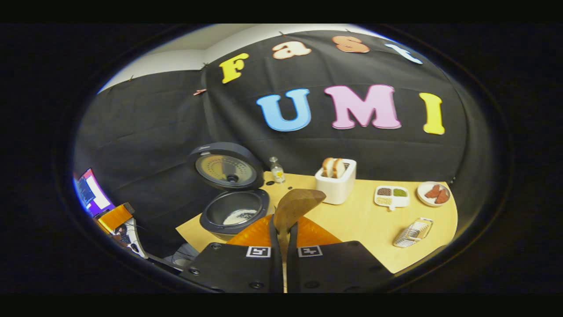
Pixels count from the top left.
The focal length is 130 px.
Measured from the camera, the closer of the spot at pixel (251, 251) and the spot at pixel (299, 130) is the spot at pixel (251, 251).
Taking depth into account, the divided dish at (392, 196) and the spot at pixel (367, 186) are 6.5 inches apart.
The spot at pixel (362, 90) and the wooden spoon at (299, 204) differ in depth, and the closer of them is the wooden spoon at (299, 204).
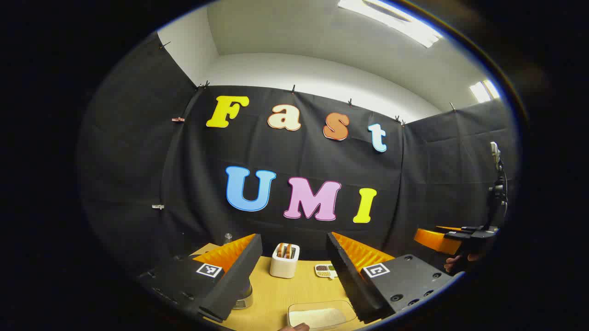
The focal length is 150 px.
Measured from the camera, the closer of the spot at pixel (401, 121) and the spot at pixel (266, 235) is the spot at pixel (266, 235).
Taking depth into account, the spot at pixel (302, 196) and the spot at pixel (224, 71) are 59.1 inches apart.
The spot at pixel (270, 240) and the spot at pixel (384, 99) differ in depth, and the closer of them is the spot at pixel (270, 240).
